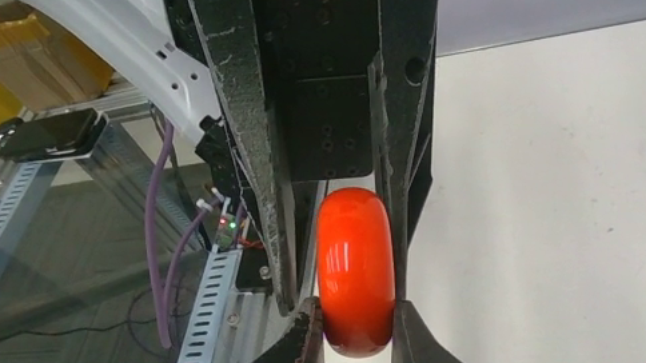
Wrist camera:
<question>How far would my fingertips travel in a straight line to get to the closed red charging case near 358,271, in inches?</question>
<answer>0.9 in.</answer>
